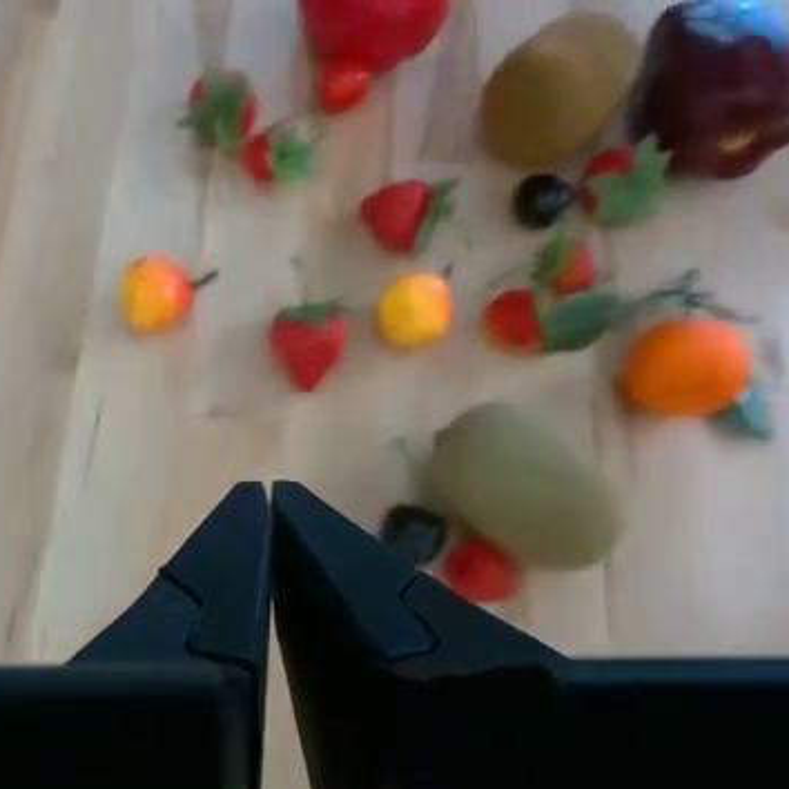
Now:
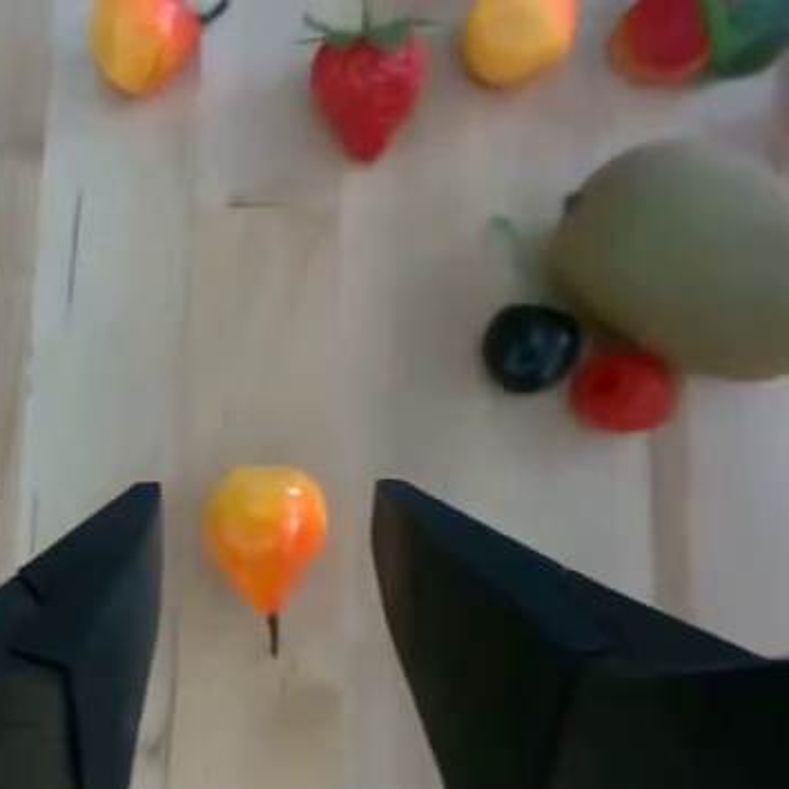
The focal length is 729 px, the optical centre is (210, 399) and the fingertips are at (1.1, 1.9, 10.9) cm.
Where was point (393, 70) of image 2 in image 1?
[323, 337]
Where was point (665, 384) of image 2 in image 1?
[504, 569]
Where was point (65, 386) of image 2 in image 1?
[77, 537]
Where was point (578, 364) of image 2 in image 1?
[445, 550]
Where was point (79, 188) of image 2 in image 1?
[100, 396]
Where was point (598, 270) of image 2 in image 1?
[458, 487]
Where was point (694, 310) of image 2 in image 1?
[515, 520]
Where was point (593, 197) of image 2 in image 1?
[452, 438]
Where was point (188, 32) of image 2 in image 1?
[185, 295]
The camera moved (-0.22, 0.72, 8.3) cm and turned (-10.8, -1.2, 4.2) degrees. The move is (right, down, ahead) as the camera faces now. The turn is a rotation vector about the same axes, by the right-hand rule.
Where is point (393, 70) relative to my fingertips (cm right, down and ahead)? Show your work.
Match in image 1: (323, 337)
Lens distortion: small
Without the rotation = (323, 337) rotated by (10.8, 1.2, -4.2) degrees = (333, 185)
Disparity in y = 185 − 70 = 115 px
Pixels from centre = 185 − 399 = -214 px
Depth = (focal length × move down − pixels from centre × move ahead) ÷ disparity = (729 × 0.72 − (-214) × 8.3) ÷ 115 = (524.88 − (-1776.2)) ÷ 115 = 2301.08 ÷ 115 = 20.0 cm
Right of the camera = (x − centre x) × depth ÷ focal length = (393 − 210) × 20.0 ÷ 729 = 5.0 cm
Down from the camera = (y − centre y) × depth ÷ focal length = (70 − 399) × 20.0 ÷ 729 = -9.0 cm
From the fingertips = (right, down, depth) − fingertips = (5.0, -9.0, 20.0) − (1.1, 1.9, 10.9) = (3.9, -10.9, 9.1) cm
Between the fingers? no
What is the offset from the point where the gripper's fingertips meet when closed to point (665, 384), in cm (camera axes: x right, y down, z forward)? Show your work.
Match in image 1: (504, 569)
Lens distortion: small
Without the rotation = (504, 569) rotated by (10.8, 1.2, -4.2) degrees = (522, 408)
Disparity in x = 522 − 665 = -143 px
Pixels from centre = 522 − 210 = 312 px
Depth = (focal length × move right − pixels from centre × move ahead) ÷ disparity = (729 × (-0.22) − 312 × 8.3) ÷ (-143) = (-160.38 − 2589.6) ÷ (-143) = -2749.98 ÷ (-143) = 19.2 cm
Right of the camera = (x − centre x) × depth ÷ focal length = (665 − 210) × 19.2 ÷ 729 = 12.0 cm
Down from the camera = (y − centre y) × depth ÷ focal length = (384 − 399) × 19.2 ÷ 729 = -0.4 cm
From the fingertips = (right, down, depth) − fingertips = (12.0, -0.4, 19.2) − (1.1, 1.9, 10.9) = (10.9, -2.3, 8.3) cm
Between the fingers? no
